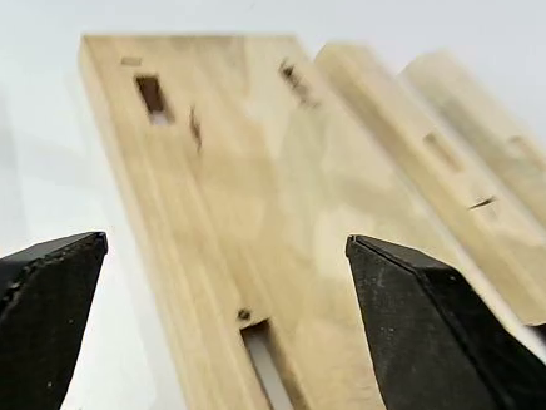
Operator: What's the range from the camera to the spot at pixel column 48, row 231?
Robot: 15 cm.
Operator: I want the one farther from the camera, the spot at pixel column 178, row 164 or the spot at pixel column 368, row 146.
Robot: The spot at pixel column 368, row 146.
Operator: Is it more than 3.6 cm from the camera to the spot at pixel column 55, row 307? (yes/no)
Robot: Yes.
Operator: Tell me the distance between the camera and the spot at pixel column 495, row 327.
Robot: 6 cm.
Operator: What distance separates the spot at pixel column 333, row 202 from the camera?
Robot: 19 cm.
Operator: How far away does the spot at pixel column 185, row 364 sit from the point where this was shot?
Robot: 13 cm.
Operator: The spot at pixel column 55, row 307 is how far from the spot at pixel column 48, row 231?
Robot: 10 cm.
